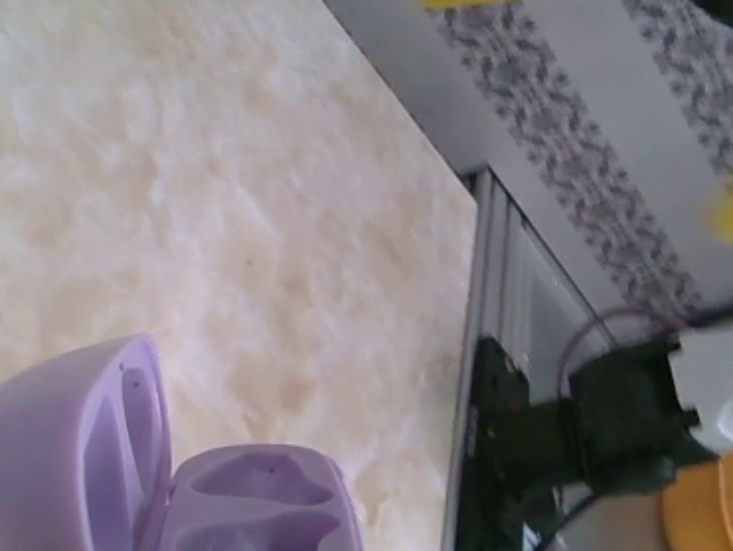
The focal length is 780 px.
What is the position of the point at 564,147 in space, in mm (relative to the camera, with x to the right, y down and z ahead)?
(181, -118, 766)

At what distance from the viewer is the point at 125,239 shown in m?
0.363

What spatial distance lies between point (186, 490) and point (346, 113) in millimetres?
535

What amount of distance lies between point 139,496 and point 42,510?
0.055 ft

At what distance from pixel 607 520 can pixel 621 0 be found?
44.5cm

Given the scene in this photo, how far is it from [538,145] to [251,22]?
0.338 metres

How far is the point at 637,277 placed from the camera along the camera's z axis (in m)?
0.860

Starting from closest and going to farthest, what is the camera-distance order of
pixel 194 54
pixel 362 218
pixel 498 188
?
pixel 194 54
pixel 362 218
pixel 498 188

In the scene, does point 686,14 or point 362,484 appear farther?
point 686,14

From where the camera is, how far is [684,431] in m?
0.478

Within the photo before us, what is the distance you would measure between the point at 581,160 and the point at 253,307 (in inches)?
17.89

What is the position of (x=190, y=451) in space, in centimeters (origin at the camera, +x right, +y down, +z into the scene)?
(-8.1, 8.1, 34.8)

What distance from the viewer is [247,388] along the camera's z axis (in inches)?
15.56

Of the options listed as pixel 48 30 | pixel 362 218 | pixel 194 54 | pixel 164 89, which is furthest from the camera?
pixel 362 218

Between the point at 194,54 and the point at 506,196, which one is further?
the point at 506,196

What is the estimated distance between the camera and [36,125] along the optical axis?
34.2cm

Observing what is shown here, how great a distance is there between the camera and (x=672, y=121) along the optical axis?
0.735 m

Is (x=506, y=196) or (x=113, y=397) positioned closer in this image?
(x=113, y=397)

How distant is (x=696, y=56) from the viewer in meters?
0.693

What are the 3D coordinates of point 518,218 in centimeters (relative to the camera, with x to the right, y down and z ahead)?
(14.9, -5.6, 81.2)

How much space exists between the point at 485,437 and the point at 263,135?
0.867ft

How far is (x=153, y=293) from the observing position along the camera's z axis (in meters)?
0.365

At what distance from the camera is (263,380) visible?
16.08 inches
